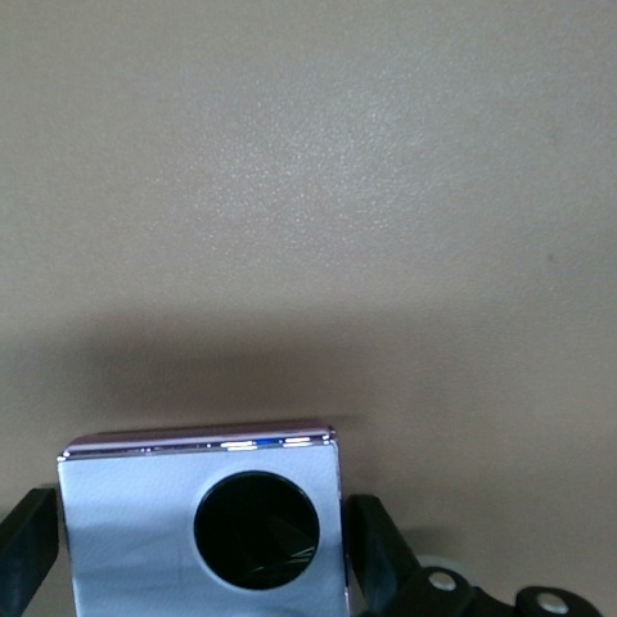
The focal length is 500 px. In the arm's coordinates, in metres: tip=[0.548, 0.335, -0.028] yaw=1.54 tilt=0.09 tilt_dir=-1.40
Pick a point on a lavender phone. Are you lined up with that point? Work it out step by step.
Lavender phone: at (131, 528)
Going straight down, the gripper lands at: (205, 502)
Offset right in the image ≈ -0.014 m
Offset up in the image ≈ 0.011 m, after correcting for the viewing angle (in raw pixels, the point is below the landing spot)
Image right, in the arm's axes = (cos(yaw), sin(yaw)) = (cos(1.54), sin(1.54)) = (0.031, 1.000)
Image up, in the arm's axes = (-sin(yaw), cos(yaw)) = (-1.000, 0.031)
Move = offset right · image right + offset up · image up = -0.014 · (0.031, 1.000) + 0.011 · (-1.000, 0.031) = (-0.011, -0.014) m
Target = tip + move = (0.548, 0.335) + (-0.011, -0.014) = (0.537, 0.321) m
Length of the move = √((-0.011)² + (-0.014)²) = 0.018 m
Lined up (within 0.02 m)? 0.018 < 0.02, so yes
